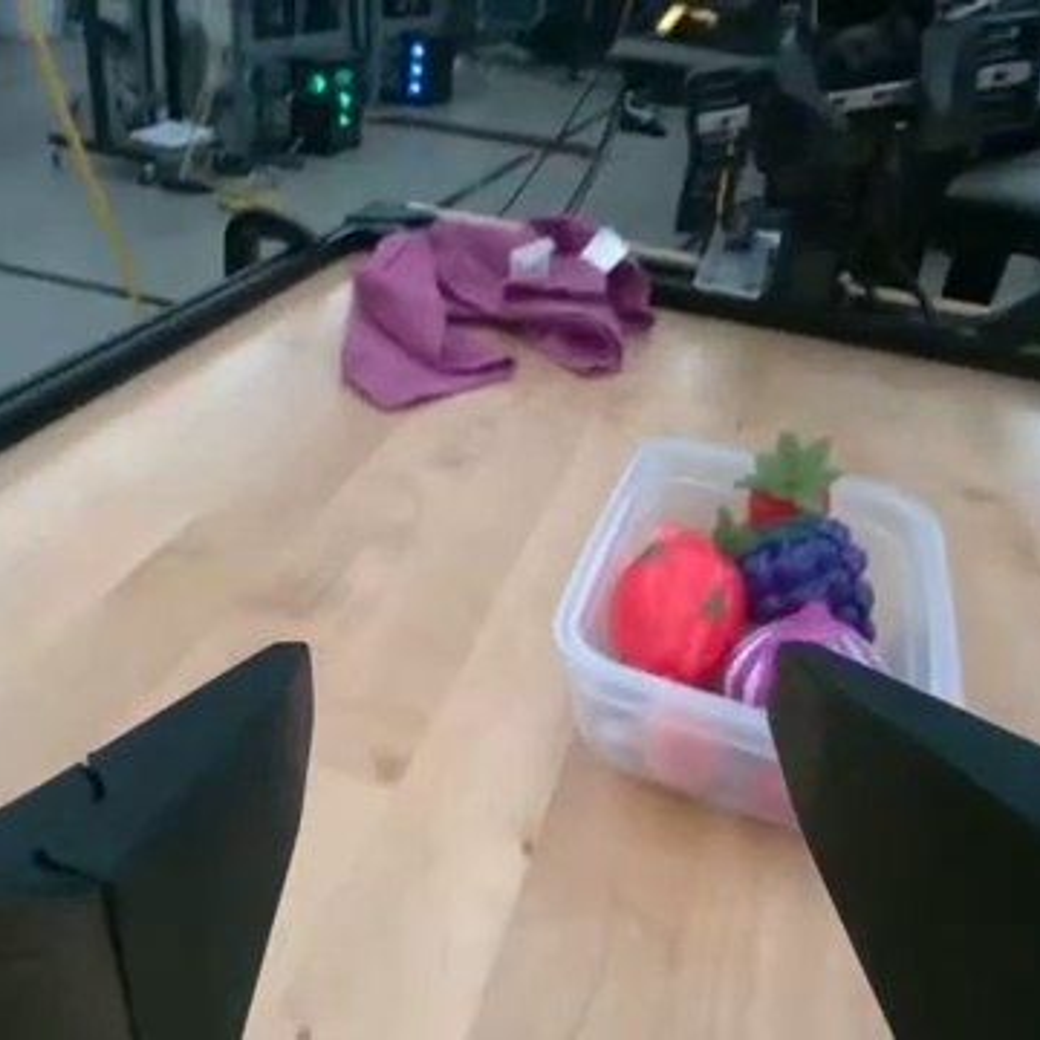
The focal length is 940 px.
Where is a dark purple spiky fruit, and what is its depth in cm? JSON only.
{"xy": [807, 561], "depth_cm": 33.2}
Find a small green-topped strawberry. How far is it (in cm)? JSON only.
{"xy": [793, 475], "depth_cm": 36.5}
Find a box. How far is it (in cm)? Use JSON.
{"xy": [683, 738], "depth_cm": 27.8}
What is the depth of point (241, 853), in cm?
8.2
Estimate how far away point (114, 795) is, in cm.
6.8
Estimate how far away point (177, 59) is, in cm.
430.5
